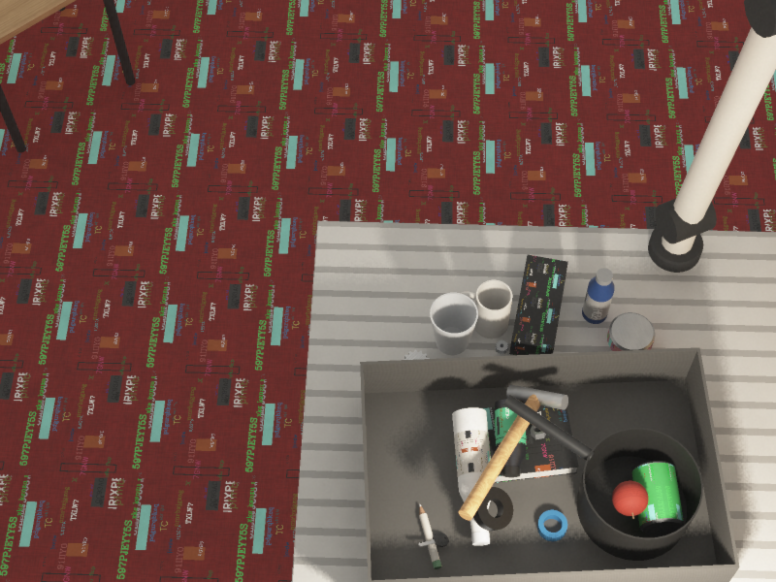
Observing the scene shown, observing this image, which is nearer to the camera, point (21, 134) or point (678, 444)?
point (678, 444)

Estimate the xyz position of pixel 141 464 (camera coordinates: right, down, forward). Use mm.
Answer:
(-619, 435, 3327)

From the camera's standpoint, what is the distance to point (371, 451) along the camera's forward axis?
7.781 feet

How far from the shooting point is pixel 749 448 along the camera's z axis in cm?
237.2

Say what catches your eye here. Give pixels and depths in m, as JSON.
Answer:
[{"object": "bottle", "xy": [471, 458], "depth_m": 2.266}, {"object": "key", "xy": [436, 540], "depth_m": 2.272}]

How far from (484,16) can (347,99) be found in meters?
0.52

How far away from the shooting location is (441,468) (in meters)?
2.35

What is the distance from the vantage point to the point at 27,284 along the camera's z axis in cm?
359.1

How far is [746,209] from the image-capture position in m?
3.70

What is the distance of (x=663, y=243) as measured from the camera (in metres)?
2.54

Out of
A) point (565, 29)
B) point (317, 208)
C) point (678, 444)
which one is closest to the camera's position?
point (678, 444)

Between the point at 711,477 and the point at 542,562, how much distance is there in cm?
32.4

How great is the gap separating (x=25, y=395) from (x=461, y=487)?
1.58m

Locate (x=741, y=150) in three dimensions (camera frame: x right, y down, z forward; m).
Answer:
(1.012, -0.401, 3.796)

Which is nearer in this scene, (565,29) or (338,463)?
(338,463)

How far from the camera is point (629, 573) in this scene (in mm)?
2144

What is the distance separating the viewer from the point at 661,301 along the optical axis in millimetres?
2525

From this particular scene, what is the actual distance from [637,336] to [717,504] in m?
0.36
